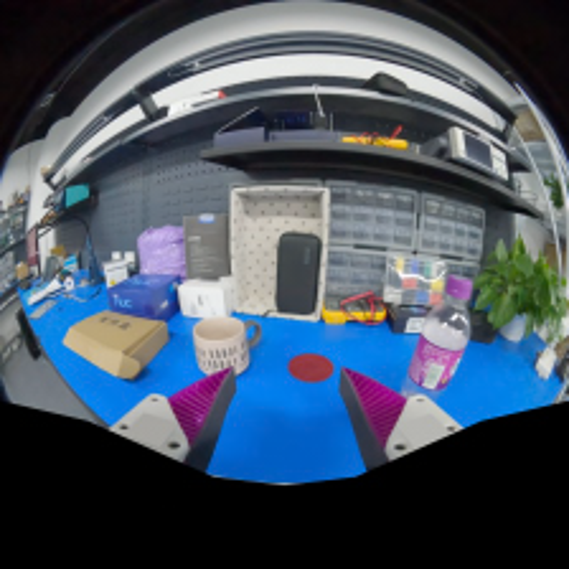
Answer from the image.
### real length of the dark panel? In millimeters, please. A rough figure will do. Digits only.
208

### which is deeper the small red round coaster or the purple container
purple container

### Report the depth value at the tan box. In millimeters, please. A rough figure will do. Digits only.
324

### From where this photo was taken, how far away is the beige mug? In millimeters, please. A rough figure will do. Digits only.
339

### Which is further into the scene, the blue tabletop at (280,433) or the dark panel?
dark panel

